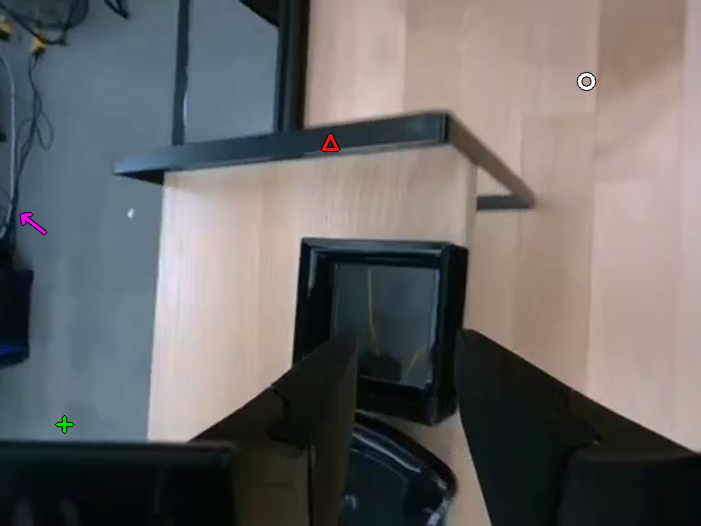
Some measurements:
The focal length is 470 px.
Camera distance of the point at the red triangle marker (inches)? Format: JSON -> {"answer_in": 7.6}
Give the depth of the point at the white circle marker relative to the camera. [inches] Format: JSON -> {"answer_in": 12.2}
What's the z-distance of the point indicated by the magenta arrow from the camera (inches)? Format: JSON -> {"answer_in": 93.7}
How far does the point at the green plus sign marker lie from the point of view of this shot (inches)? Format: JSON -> {"answer_in": 82.3}
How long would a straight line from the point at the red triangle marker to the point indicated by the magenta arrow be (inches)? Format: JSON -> {"answer_in": 107.4}
